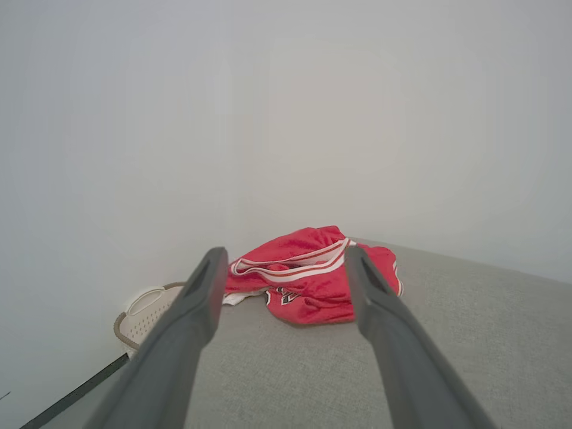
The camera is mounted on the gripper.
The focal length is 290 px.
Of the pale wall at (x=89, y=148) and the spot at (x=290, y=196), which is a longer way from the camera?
The spot at (x=290, y=196).

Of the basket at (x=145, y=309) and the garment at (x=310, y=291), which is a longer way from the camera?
The basket.

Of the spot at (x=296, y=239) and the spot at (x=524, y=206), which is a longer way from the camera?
The spot at (x=524, y=206).

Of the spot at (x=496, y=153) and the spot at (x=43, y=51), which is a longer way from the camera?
The spot at (x=496, y=153).

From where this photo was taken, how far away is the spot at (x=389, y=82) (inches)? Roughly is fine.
24 inches.

